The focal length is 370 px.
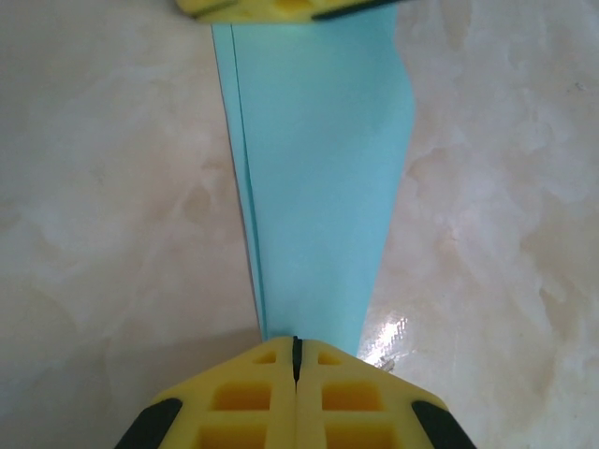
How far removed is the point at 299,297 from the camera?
0.312 feet

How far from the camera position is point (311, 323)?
95 mm

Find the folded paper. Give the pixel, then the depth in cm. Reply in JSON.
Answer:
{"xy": [318, 168], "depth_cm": 10.4}

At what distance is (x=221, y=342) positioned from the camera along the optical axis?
89 millimetres

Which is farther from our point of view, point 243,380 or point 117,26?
point 117,26

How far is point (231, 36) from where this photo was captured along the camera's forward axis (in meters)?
0.103

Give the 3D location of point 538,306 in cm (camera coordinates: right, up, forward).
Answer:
(8.2, -2.6, 12.1)

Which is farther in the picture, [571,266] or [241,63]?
[571,266]

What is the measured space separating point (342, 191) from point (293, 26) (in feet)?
0.171

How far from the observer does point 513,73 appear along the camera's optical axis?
136 millimetres

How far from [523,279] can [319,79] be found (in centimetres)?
9.3

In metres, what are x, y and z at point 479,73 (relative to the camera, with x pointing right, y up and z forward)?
(0.067, 0.055, 0.130)

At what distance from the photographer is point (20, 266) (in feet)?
0.258

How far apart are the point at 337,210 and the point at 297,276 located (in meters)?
0.022

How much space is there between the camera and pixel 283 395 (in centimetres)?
6.6

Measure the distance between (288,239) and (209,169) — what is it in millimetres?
28

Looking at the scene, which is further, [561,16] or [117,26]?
[561,16]

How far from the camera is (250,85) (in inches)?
4.03
